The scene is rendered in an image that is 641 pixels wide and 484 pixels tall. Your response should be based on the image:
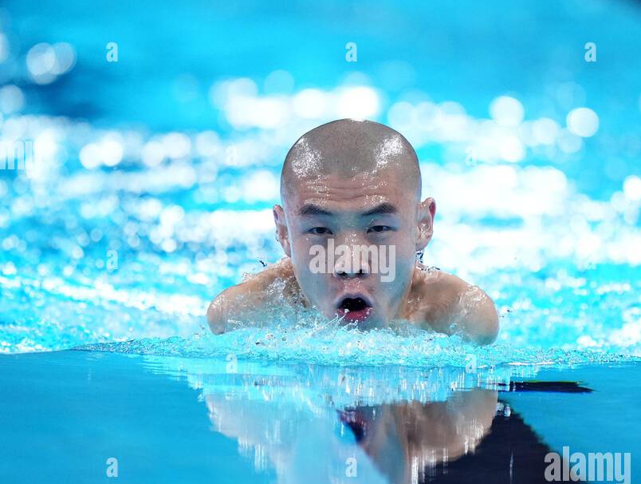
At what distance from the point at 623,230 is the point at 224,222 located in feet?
9.66

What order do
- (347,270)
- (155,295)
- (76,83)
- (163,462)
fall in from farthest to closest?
1. (76,83)
2. (155,295)
3. (347,270)
4. (163,462)

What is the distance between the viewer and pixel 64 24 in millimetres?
9382

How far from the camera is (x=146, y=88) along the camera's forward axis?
361 inches

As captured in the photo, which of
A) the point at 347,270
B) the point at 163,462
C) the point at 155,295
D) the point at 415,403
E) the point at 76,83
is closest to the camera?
the point at 163,462

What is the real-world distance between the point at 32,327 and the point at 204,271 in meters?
1.69

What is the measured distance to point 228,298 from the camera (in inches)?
149

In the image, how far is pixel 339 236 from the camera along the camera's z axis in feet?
10.7

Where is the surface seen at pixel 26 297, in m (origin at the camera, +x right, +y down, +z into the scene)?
(-1.50, 0.29, 5.11)

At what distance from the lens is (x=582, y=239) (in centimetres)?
700

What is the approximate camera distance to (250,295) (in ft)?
12.3

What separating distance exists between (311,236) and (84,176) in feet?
16.9

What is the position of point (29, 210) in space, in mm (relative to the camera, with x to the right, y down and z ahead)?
(-2183, -232, 7517)

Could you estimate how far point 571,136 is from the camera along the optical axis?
8968mm

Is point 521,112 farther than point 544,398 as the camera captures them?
Yes

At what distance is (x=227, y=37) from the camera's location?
9779 mm

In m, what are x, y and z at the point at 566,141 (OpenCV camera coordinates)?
(2.22, -0.90, 8.91)

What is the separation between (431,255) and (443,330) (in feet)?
10.6

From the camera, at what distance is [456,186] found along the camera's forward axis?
8101mm

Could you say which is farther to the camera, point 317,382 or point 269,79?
point 269,79

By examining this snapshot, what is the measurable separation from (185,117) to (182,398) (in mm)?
6590

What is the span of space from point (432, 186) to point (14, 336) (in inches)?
179

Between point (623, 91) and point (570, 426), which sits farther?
point (623, 91)
